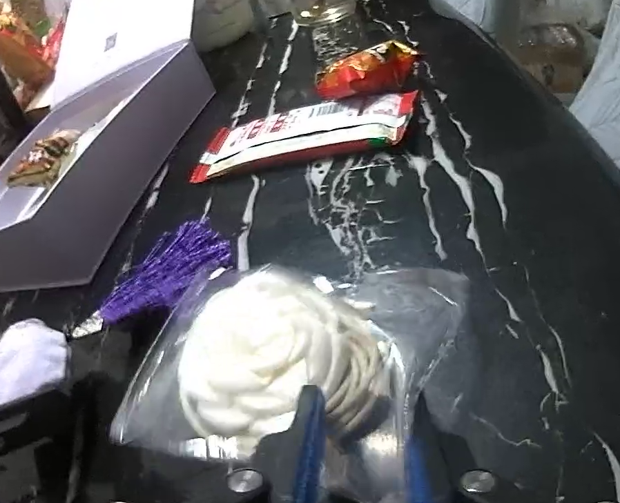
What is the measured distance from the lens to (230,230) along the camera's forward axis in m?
0.22

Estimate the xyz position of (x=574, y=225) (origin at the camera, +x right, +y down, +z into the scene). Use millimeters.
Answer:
(106, -13, 148)

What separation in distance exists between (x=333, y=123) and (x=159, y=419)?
0.585 ft

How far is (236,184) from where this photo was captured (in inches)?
9.76

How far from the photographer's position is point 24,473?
161mm

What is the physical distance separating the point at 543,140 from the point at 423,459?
0.17 meters

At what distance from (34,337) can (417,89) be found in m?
0.26

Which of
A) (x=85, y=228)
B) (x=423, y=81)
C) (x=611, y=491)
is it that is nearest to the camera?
(x=611, y=491)

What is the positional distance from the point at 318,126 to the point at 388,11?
0.26 metres

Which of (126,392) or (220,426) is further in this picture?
(126,392)

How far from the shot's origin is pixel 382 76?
0.771 ft

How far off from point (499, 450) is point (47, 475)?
0.20m

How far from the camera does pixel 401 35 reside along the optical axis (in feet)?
1.10

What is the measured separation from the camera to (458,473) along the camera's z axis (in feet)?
0.25

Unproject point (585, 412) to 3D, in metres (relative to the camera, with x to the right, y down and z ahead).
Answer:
(0.082, 0.048, 0.101)

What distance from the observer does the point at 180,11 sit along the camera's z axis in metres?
0.34

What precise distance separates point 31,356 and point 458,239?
18.9 cm

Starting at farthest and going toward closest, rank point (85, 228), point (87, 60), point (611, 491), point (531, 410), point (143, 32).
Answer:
point (87, 60) > point (143, 32) > point (85, 228) > point (531, 410) > point (611, 491)

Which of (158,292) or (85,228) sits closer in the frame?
(158,292)

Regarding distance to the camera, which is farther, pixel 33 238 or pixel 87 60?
pixel 87 60

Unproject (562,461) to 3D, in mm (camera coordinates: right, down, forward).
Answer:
(71, 60, 95)

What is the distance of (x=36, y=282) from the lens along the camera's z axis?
10.26 inches

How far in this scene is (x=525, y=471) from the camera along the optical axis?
0.10 meters
